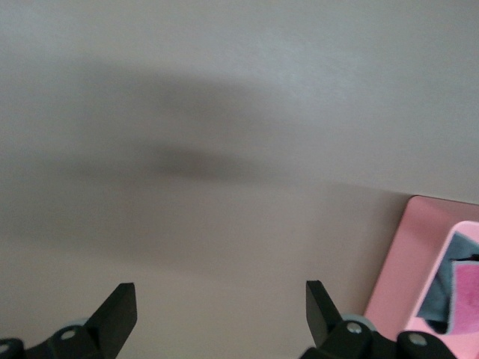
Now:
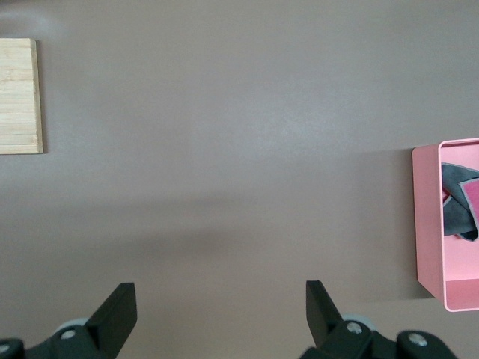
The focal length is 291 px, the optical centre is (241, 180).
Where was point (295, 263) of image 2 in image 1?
[203, 298]
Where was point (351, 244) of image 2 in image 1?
[282, 293]
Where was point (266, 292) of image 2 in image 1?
[158, 321]
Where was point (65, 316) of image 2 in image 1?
out of view
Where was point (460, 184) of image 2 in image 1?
[453, 263]
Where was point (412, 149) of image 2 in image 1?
[411, 196]
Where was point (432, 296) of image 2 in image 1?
out of view
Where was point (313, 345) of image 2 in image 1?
on the gripper
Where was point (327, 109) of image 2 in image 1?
[308, 102]
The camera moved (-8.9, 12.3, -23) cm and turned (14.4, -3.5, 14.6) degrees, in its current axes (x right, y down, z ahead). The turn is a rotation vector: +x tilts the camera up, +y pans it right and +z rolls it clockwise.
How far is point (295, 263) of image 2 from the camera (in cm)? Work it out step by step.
Same point in image 1: (203, 298)
Lens distortion: small
Without the rotation = (203, 298) rotated by (-14.4, 3.5, -14.6) degrees = (262, 398)
Parallax in y = 398 - 263 = 135 px
Pixels from centre = 398 - 180 = 218 px
Depth = (focal length × move down - pixels from centre × move ahead) / parallax = (291 × 12.3 - 218 × (-23)) / 135 = (3579.3 - (-5014)) / 135 = 8593.3 / 135 = 63.7 cm
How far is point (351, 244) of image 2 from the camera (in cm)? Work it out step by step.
Same point in image 1: (282, 293)
Lens distortion: small
Without the rotation = (282, 293) rotated by (-14.4, 3.5, -14.6) degrees = (349, 370)
Parallax in y = 370 - 244 = 126 px
Pixels from centre = 370 - 180 = 190 px
Depth = (focal length × move down - pixels from centre × move ahead) / parallax = (291 × 12.3 - 190 × (-23)) / 126 = (3579.3 - (-4370)) / 126 = 7949.3 / 126 = 63.1 cm
